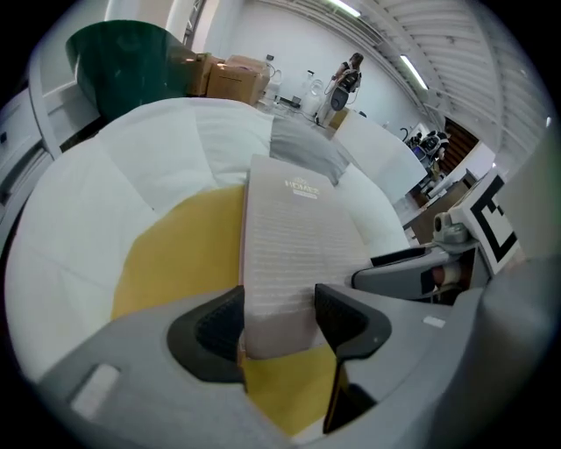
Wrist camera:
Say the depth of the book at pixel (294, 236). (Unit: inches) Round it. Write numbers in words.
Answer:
Six inches
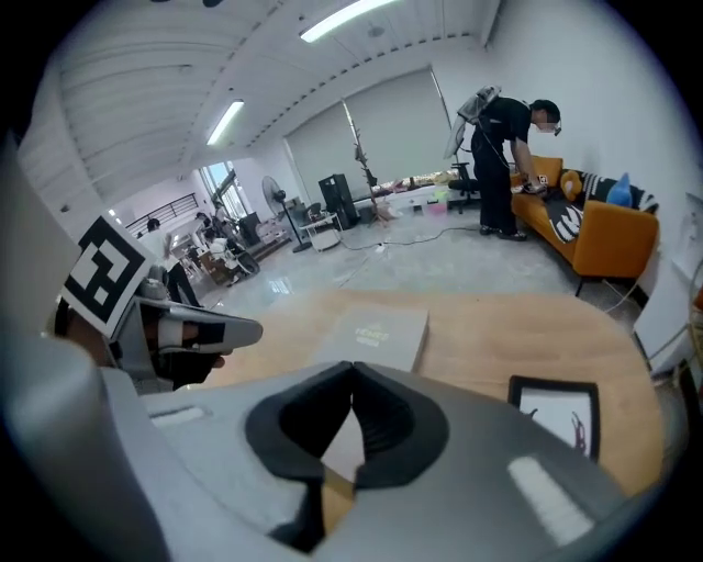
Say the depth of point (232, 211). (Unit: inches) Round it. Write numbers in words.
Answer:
One hundred eighty-two inches
